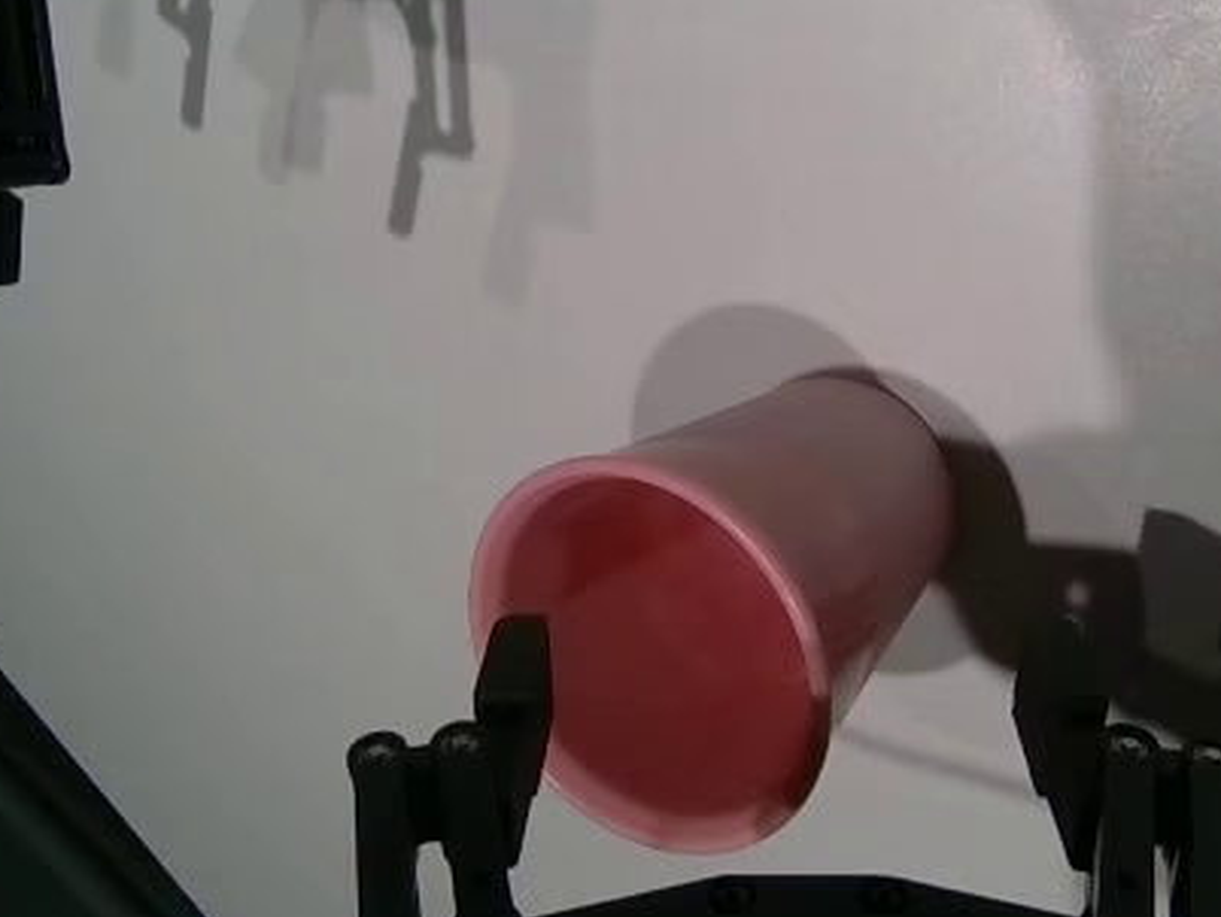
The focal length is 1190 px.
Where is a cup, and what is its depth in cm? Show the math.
Position in the image: (706, 593)
Edges: (568, 797), (810, 376)
Size in pixels = sqrt((810 - 568)^2 + (797 - 376)^2) = 486 px
Physical size ≈ 9.4 cm
Depth = focal length * physical size / size in pixels = 1190 * 9.4 / 486 = 23.0 cm
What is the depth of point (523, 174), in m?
0.284
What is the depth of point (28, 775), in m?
0.771
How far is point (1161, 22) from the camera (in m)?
0.206
